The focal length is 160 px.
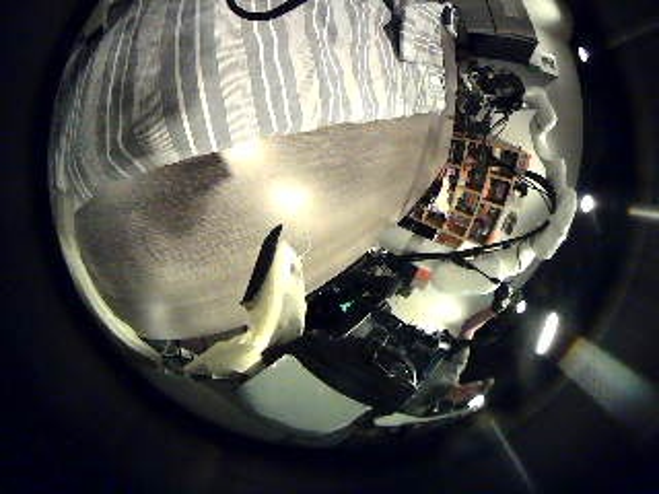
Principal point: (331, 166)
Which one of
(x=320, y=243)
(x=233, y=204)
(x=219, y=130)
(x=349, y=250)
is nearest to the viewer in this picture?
(x=219, y=130)

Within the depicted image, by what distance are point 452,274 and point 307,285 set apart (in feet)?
1.264

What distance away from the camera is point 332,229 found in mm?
226

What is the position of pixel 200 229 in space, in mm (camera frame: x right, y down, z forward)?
(-119, 57, 107)

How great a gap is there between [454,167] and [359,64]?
7.941 feet

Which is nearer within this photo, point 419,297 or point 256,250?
point 256,250

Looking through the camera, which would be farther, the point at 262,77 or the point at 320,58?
the point at 320,58

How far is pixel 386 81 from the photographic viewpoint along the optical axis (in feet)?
0.676

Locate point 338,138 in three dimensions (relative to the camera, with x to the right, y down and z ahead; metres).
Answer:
(0.008, -0.034, 0.190)

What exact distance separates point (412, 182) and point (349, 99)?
342mm

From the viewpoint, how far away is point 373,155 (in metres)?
0.248

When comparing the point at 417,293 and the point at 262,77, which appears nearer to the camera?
the point at 262,77

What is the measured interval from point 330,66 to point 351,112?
55 millimetres

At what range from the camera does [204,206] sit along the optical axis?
4.26 inches

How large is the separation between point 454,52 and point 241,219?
1124 mm

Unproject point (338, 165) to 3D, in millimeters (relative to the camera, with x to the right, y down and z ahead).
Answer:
(9, -1, 201)

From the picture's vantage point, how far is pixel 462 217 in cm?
201.4

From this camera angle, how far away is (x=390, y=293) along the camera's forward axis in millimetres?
382

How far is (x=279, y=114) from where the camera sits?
0.121 metres

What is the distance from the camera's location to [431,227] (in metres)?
2.247

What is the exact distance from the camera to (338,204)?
0.221m

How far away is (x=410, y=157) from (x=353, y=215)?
0.215m

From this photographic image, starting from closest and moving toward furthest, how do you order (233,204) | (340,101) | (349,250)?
(233,204) → (340,101) → (349,250)
